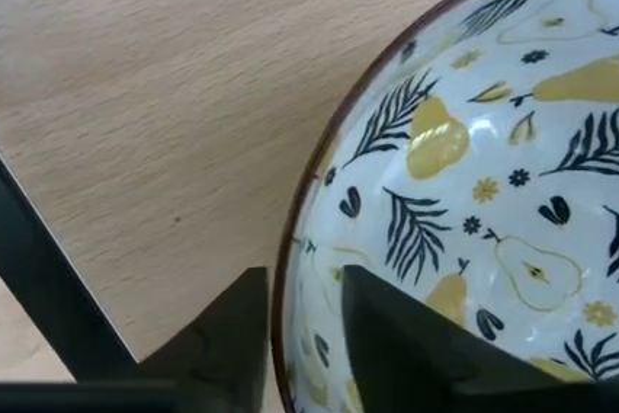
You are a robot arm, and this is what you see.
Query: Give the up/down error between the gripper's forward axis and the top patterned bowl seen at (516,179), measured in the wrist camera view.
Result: up: 1.8 cm
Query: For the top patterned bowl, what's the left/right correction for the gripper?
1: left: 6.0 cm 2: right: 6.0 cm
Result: 2
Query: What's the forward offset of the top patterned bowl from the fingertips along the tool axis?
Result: 2.9 cm
